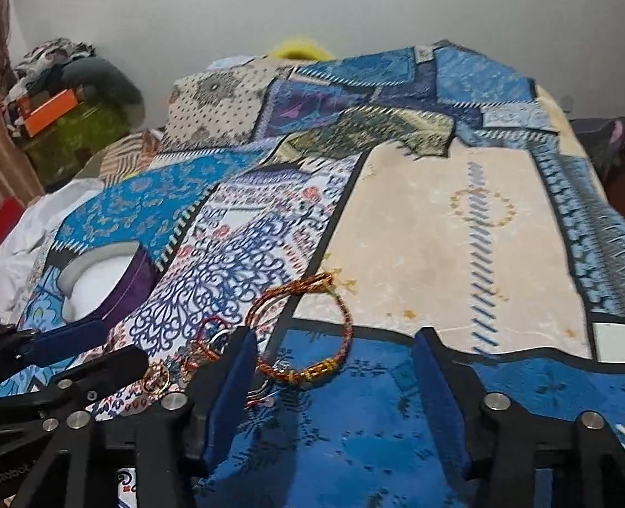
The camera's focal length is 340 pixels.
Along the optical axis, the surface at (534, 65) lies beyond the surface at (133, 235) by 74.7 cm.
Seen from the camera, the surface at (444, 85) lies at a depth of 56.1 cm.
The camera sees the surface at (567, 49) at a depth of 97.1 cm.
Between the surface at (330, 389) and the surface at (54, 163), the one that comes first in depth is the surface at (330, 389).
In camera coordinates, the surface at (484, 27) has a depth of 104.0 cm.
The distance of the surface at (330, 389) from the surface at (133, 235) is about 29.6 cm.
